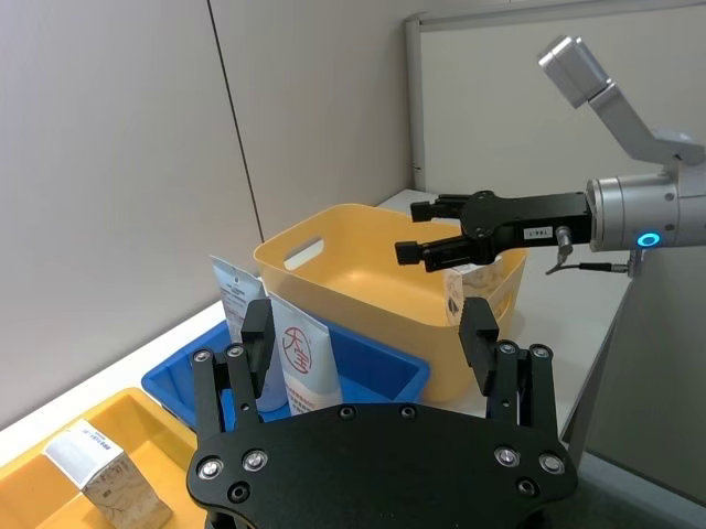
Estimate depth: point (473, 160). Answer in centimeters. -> 94.5 centimeters
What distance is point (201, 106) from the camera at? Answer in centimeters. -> 54.8 centimeters
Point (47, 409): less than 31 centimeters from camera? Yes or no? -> no
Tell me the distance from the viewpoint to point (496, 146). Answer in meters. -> 0.894 meters
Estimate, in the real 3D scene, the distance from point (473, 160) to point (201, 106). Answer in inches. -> 23.8 inches
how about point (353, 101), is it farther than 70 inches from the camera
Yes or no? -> no
